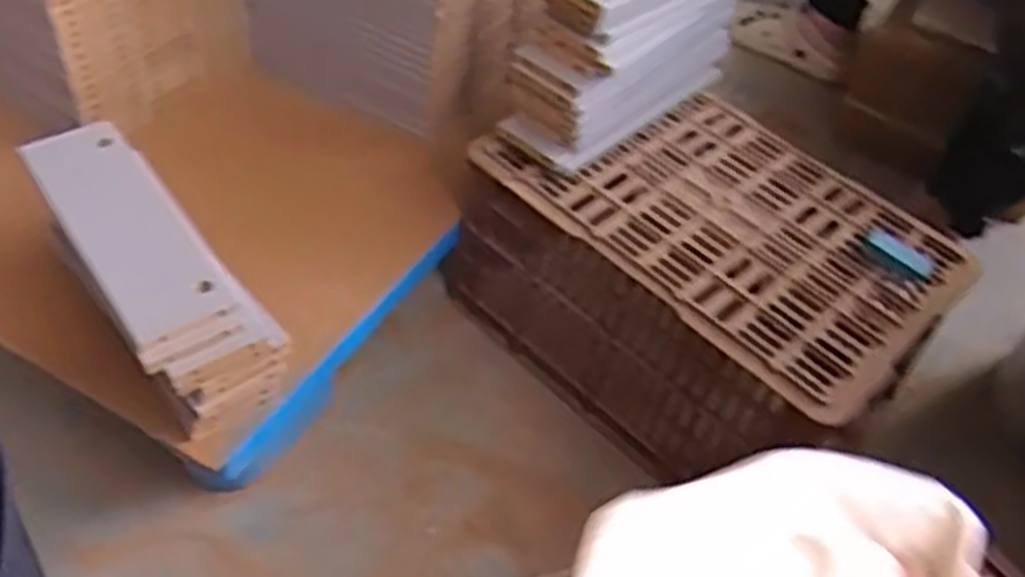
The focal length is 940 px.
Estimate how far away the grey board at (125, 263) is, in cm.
79.3
